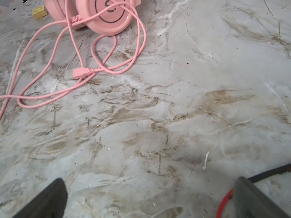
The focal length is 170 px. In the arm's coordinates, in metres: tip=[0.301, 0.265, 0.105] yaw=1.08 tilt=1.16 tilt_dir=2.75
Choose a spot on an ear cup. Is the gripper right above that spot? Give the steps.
Ear cup: at (112, 0)
Spot straight below the gripper: (168, 207)
Gap right in the picture ~ -0.065 m
Gap up in the picture ~ 0.261 m
Picture right, in the arm's axes = (cos(yaw), sin(yaw)) = (cos(1.08), sin(1.08)) = (0.471, 0.882)
Picture up, in the arm's axes = (-sin(yaw), cos(yaw)) = (-0.882, 0.471)
Move = gap right * picture right + gap up * picture up = -0.065 * (0.471, 0.882) + 0.261 * (-0.882, 0.471) = (-0.261, 0.066) m
New position = tip + move = (0.301, 0.265) + (-0.261, 0.066) = (0.040, 0.331) m
Length of the move = sqrt((-0.261)**2 + 0.066**2) = 0.269 m
Lined up (within 0.02 m)? 0.269 >= 0.02, so no
